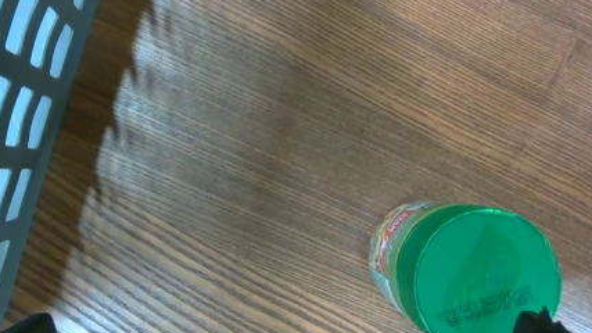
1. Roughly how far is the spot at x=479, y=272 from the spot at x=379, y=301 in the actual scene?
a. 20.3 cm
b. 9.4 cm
b. 9.4 cm
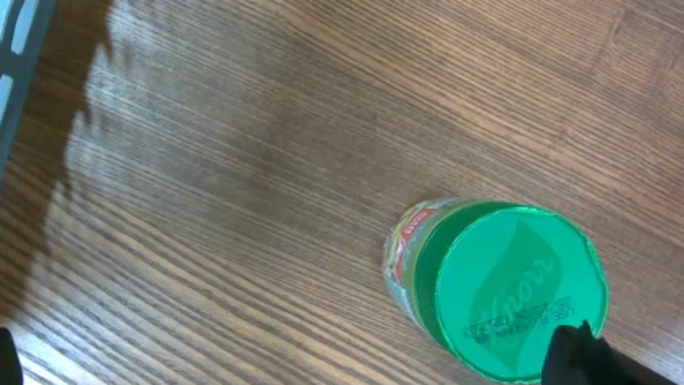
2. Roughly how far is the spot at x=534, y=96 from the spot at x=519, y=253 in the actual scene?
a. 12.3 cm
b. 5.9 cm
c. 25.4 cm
a. 12.3 cm
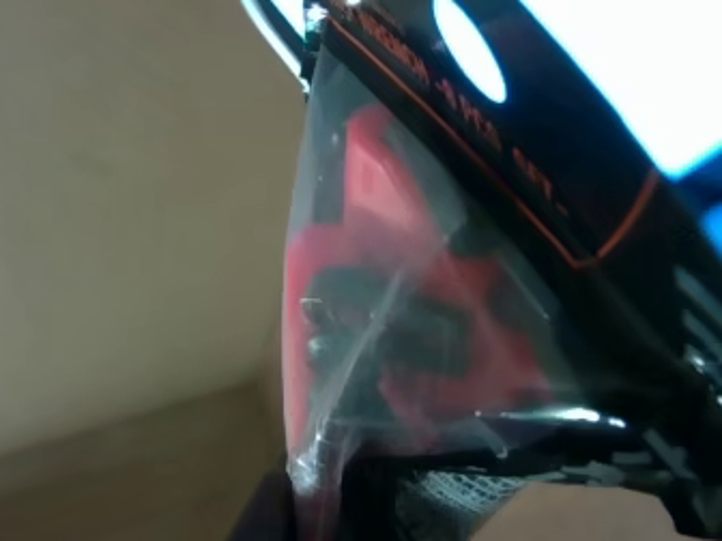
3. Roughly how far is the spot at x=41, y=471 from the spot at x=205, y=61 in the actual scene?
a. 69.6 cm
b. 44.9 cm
a. 69.6 cm
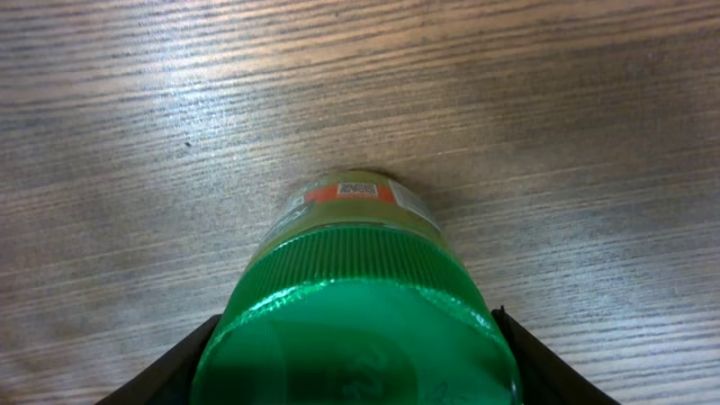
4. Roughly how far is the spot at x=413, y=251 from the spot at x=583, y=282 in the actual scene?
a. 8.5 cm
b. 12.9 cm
b. 12.9 cm
